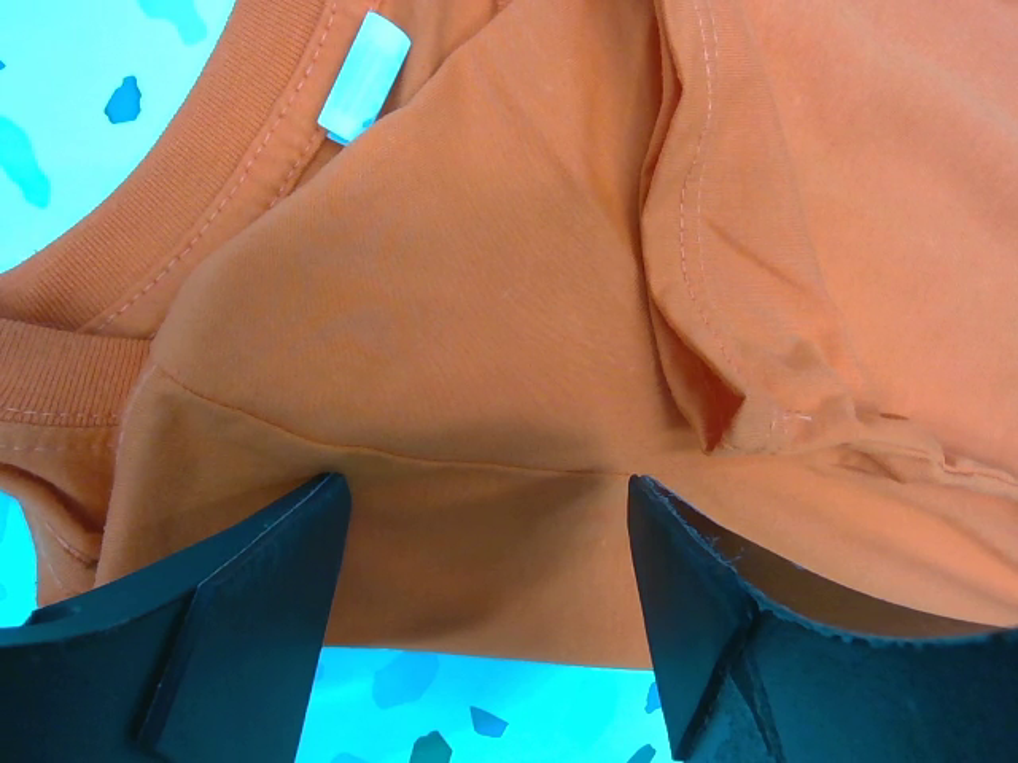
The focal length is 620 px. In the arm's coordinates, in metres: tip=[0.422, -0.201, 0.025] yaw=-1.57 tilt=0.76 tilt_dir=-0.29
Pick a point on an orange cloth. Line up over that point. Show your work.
Orange cloth: at (687, 242)
Spot straight below the gripper: (484, 487)
Offset right in the picture: about 0.050 m
Offset up in the picture: about 0.059 m
Picture right, in the arm's axes = (cos(yaw), sin(yaw)) = (cos(-1.57), sin(-1.57)) = (0.001, -1.000)
Picture up, in the arm's axes = (-sin(yaw), cos(yaw)) = (1.000, 0.001)
Move = offset right * picture right + offset up * picture up = 0.050 * (0.001, -1.000) + 0.059 * (1.000, 0.001) = (0.059, -0.050) m
Target = tip + move = (0.422, -0.201) + (0.059, -0.050) = (0.481, -0.251) m
Distance to move = sqrt(0.059^2 + (-0.050)^2) = 0.077 m
Lined up to begin with (within 0.02 m)? 0.077 >= 0.02, so no
